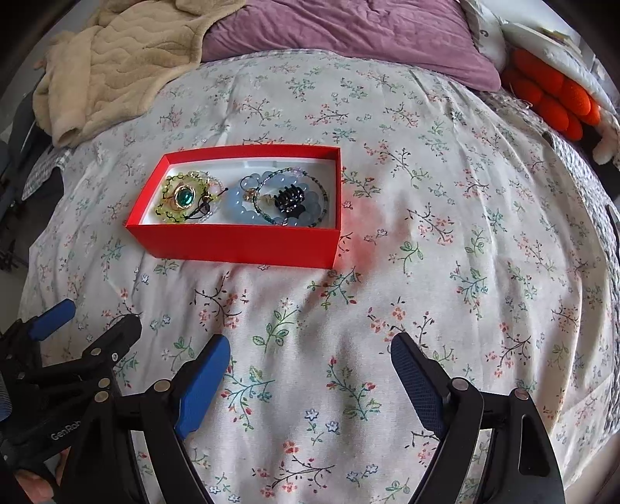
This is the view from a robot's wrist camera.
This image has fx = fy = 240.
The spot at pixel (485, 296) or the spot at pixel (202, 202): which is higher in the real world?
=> The spot at pixel (202, 202).
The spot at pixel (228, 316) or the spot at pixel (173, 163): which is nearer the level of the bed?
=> The spot at pixel (228, 316).
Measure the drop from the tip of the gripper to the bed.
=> ~4.7 cm.
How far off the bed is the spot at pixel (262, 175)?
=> ~3.4 cm.
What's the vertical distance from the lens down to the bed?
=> ~18.1 cm.
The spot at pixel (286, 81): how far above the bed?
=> ~2.9 cm.
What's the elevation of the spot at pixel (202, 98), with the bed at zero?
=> ~2.5 cm.
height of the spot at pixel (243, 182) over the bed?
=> ~3.3 cm.
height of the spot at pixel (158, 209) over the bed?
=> ~3.9 cm.
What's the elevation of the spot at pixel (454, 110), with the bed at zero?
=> ~2.3 cm.
